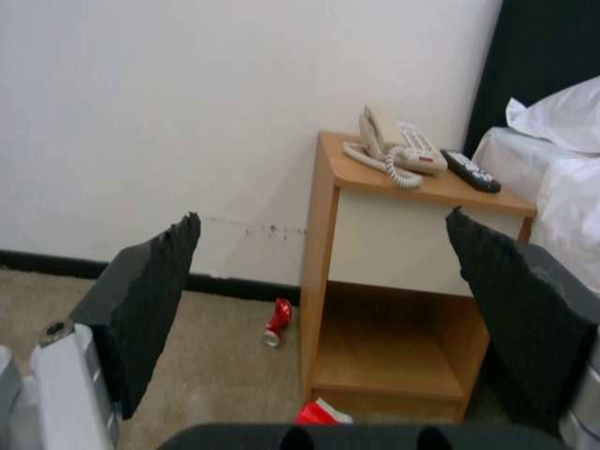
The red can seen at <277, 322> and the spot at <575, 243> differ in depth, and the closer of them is the spot at <575, 243>.
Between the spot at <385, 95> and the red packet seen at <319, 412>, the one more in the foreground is the red packet seen at <319, 412>.
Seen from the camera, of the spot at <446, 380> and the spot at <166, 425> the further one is the spot at <446, 380>.
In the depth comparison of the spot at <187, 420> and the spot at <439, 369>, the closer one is the spot at <187, 420>.
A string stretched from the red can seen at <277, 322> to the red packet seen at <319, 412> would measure 26.9 cm.
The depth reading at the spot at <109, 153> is 85.3 cm.
